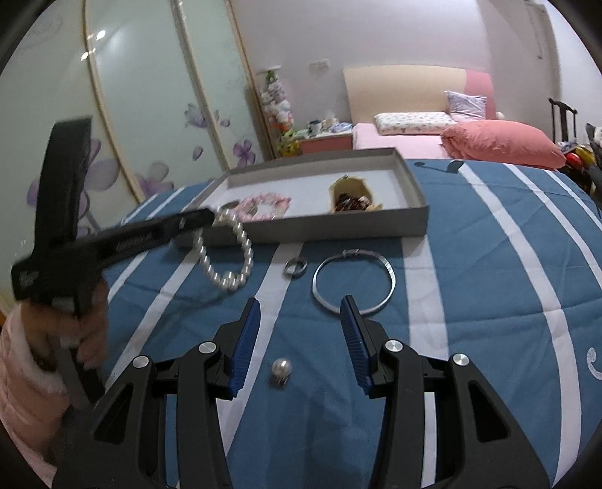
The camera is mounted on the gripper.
(1) Looking at this photo, would you say the pearl earring at pixel (281, 369) is nearer to the camera than the spot at (375, 216)? Return JSON.
Solution: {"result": true}
(2) does the spot at (361, 109) sit further than 50 inches away from the lens
Return JSON.
Solution: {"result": true}
(3) Where along the depth axis is the spot at (145, 236), counting from the camera? Give it in inches. Return JSON.
Solution: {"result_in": 4.5}
(4) I need to know which is nearer the camera, the spot at (120, 115) or the spot at (259, 161). Return JSON.
Solution: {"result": "spot at (120, 115)"}
(5) How far is the spot at (410, 141) from where the picture was taken? Give it in inches. Return JSON.
Solution: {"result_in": 52.0}
(6) What's the range from the camera to the spot at (315, 175)? Give it in inches. Return JSON.
Solution: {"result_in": 15.4}
(7) Let me check the distance from the pearl earring at pixel (281, 369) to the spot at (120, 115). Give it in inches. Return JSON.
Solution: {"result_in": 49.2}
